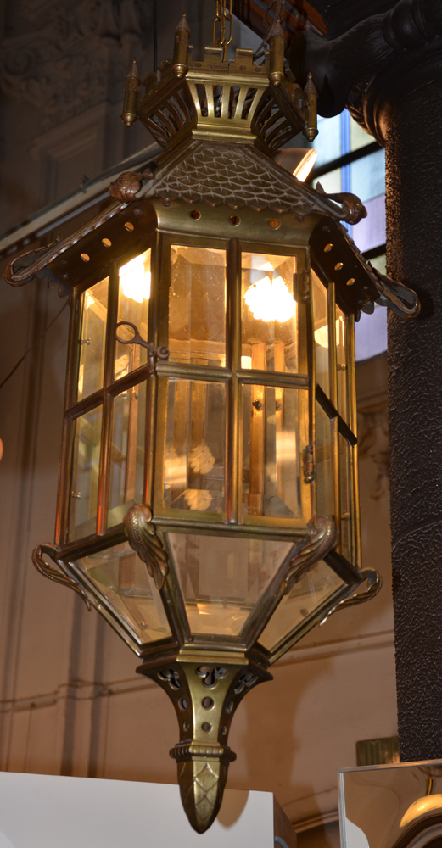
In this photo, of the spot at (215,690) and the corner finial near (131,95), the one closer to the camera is the spot at (215,690).
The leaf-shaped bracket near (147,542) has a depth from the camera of 1.50 m.
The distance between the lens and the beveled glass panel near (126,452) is 1.61 m.
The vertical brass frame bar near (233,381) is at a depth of 1.59 m.
